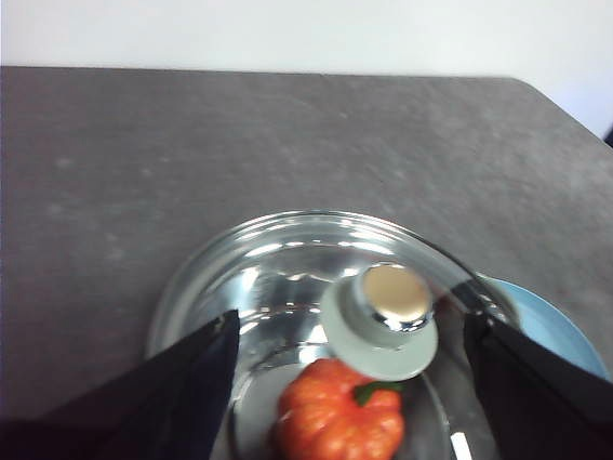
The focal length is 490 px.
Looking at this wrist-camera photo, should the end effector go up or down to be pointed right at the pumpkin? down
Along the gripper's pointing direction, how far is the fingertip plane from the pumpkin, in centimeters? 11.0 cm
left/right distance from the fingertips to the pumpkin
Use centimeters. 0.8 cm to the left
